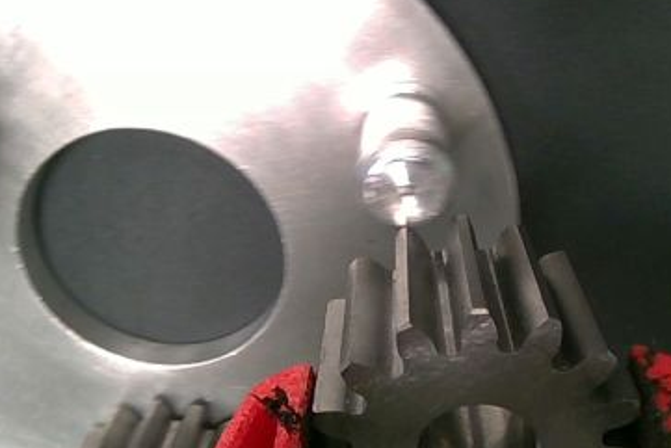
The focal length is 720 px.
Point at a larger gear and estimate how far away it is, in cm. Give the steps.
Pixel: (476, 391)
Edges: (318, 380), (637, 401)
Span in the image = √((637 - 318)² + (401 - 380)²) = 320 px
Real span ≈ 3.8 cm
Distance from the camera = focal length · real span / span in the image = 720 · 3.8 / 320 = 8.6 cm
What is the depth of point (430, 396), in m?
0.08
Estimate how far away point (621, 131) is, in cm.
13.2
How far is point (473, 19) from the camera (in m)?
0.12
